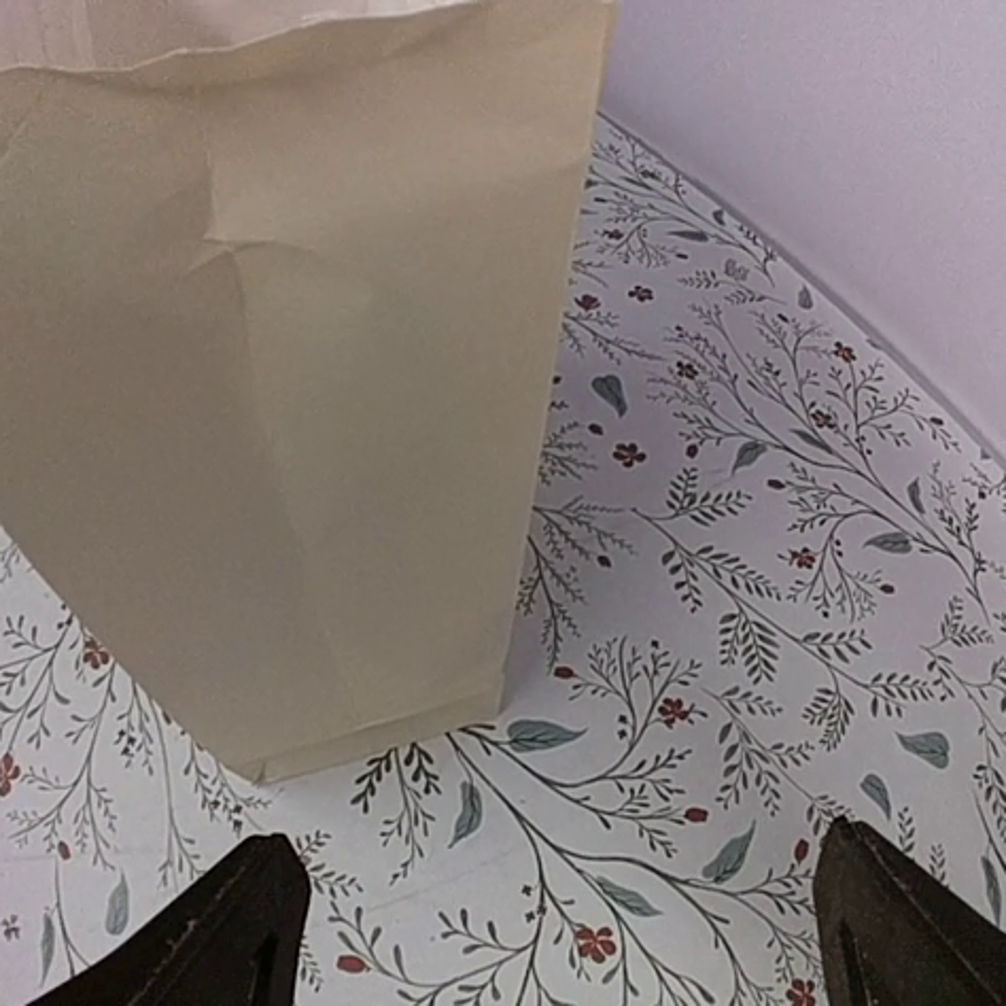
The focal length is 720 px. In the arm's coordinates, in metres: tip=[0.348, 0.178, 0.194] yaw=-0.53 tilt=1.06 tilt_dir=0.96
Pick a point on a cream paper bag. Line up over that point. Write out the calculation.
Cream paper bag: pixel (215, 264)
Going straight down, the gripper lands at: (491, 925)
Offset right in the picture ≈ -0.053 m
Offset up in the picture ≈ 0.070 m
Picture right, in the arm's axes = (cos(yaw), sin(yaw)) = (cos(-0.53), sin(-0.53)) = (0.863, -0.506)
Picture up, in the arm's axes = (-sin(yaw), cos(yaw)) = (0.506, 0.863)
Move = offset right * picture right + offset up * picture up = -0.053 * (0.863, -0.506) + 0.070 * (0.506, 0.863) = (-0.010, 0.087) m
Target = tip + move = (0.348, 0.178) + (-0.010, 0.087) = (0.338, 0.265) m
Distance to move = sqrt((-0.010)^2 + 0.087^2) = 0.088 m
Lined up before moving (within 0.02 m)? 0.088 >= 0.02, so no
